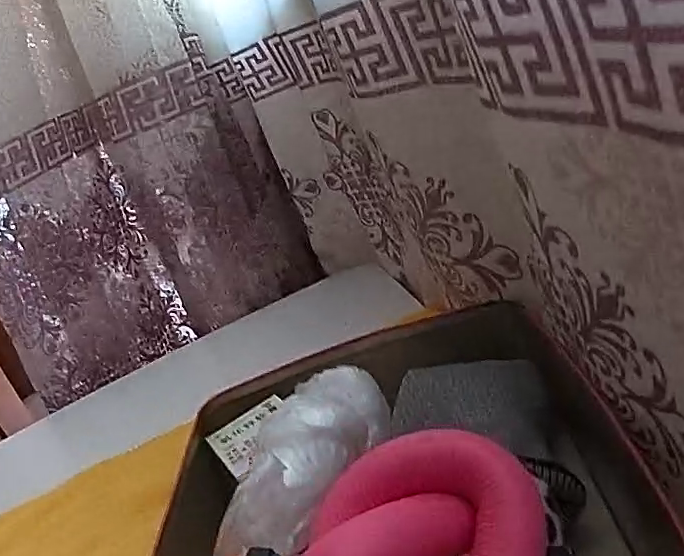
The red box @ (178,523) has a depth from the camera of 0.233 m.
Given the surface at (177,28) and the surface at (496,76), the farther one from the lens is the surface at (177,28).
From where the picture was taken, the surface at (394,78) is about 0.277 m away.
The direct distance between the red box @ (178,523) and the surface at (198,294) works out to 0.369 m.
